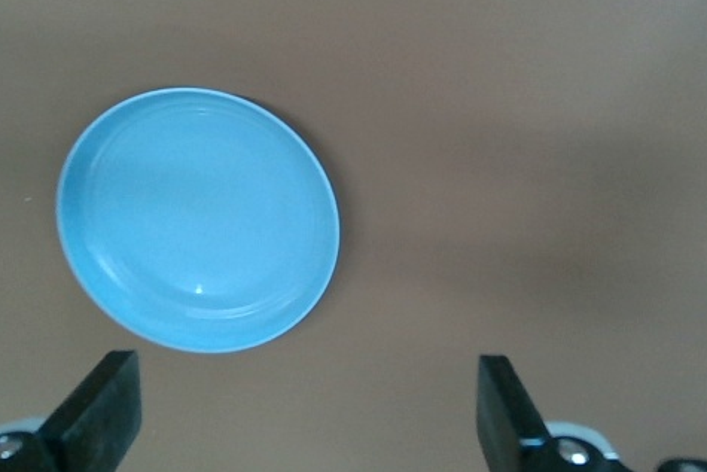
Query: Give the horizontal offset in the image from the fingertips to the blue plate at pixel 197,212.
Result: The off-center distance of the blue plate at pixel 197,212 from the gripper centerline is 9.9 cm to the left.
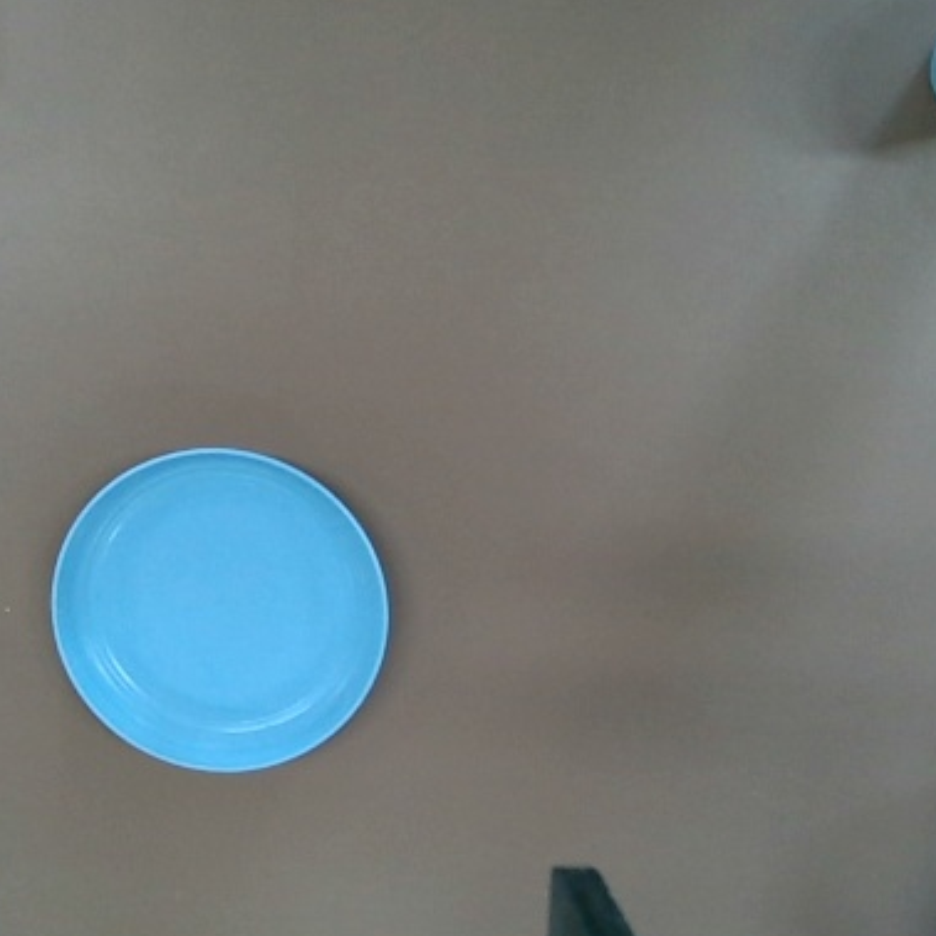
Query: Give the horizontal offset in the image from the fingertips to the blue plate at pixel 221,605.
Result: The off-center distance of the blue plate at pixel 221,605 from the gripper centerline is 5.7 cm to the left.
